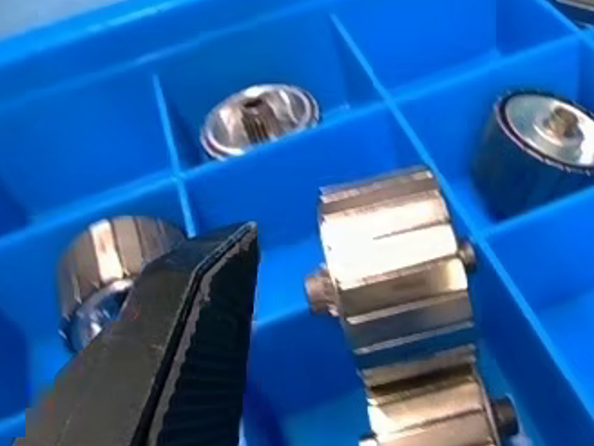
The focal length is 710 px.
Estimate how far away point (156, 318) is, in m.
0.073
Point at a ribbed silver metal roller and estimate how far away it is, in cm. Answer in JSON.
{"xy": [102, 265], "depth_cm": 15.3}
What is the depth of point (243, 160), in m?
0.173
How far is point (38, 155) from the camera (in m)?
0.201
